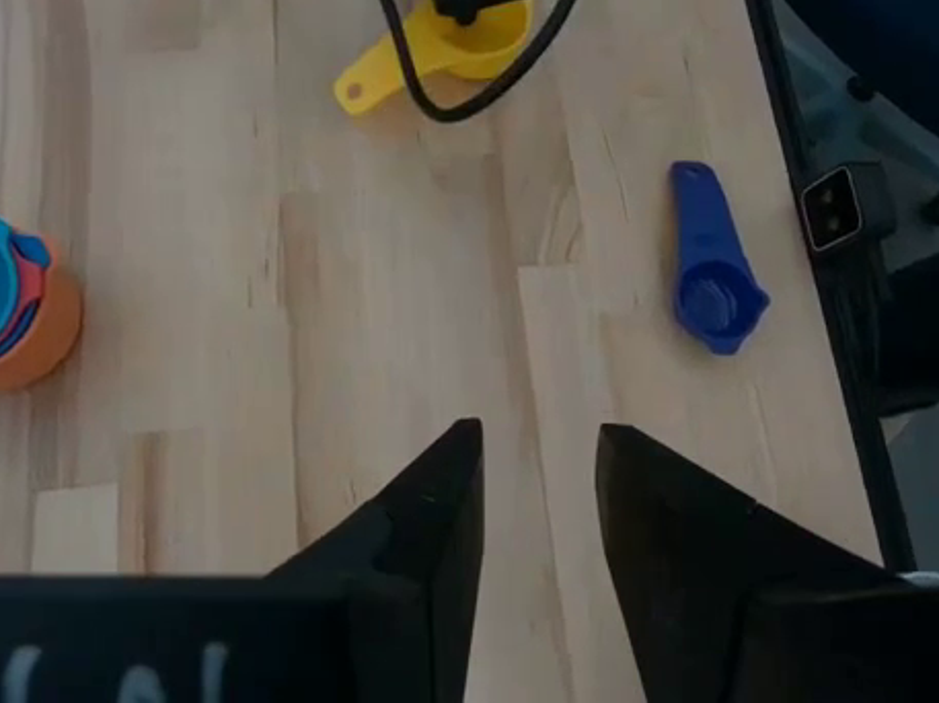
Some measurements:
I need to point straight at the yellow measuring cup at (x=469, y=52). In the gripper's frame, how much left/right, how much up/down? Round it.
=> Left by 2 centimetres, up by 8 centimetres
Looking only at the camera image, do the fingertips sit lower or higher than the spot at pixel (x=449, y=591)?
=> Higher
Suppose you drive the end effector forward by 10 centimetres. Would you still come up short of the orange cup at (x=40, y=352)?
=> Yes
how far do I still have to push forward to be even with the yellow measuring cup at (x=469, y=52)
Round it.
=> Around 34 centimetres
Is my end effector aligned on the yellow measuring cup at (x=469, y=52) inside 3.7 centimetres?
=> No
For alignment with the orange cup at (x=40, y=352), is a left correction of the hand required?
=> Yes
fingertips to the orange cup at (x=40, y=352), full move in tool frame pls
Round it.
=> Left by 24 centimetres, down by 7 centimetres, forward by 22 centimetres
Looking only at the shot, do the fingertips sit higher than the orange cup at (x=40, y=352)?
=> No
